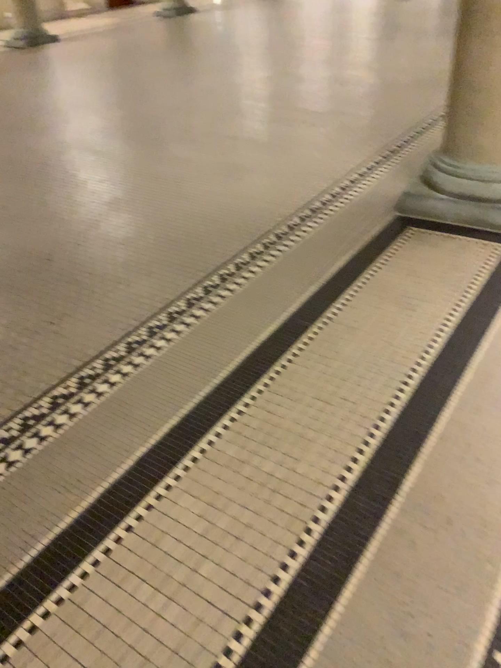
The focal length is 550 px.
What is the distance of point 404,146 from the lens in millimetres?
3926

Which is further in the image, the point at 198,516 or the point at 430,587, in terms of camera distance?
the point at 198,516

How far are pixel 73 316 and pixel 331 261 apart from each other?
1222 mm

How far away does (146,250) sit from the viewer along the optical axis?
9.57ft

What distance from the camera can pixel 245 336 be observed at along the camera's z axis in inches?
86.7

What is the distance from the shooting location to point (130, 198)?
354 cm

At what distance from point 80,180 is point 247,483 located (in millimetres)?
2969

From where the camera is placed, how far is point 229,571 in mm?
1376

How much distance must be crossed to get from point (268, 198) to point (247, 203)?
0.14 meters

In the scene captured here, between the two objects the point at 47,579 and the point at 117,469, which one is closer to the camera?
the point at 47,579

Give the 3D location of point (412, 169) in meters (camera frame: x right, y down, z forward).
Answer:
(1.05, -1.01, 3.57)

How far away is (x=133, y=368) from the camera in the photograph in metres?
2.09

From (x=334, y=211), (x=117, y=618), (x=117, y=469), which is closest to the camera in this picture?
(x=117, y=618)

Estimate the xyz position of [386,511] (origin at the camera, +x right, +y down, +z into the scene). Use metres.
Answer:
(0.37, 0.49, 1.48)

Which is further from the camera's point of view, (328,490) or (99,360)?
(99,360)

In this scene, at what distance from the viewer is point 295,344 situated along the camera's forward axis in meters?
2.14

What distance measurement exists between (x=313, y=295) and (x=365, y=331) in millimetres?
341

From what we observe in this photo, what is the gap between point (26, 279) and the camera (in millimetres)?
2732

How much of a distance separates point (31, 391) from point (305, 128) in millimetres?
3445

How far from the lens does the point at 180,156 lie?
418cm

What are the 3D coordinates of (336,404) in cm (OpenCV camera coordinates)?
(29, 26, 185)

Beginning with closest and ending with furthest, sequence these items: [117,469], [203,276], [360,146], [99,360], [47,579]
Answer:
[47,579] < [117,469] < [99,360] < [203,276] < [360,146]

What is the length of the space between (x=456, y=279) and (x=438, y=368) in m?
0.66
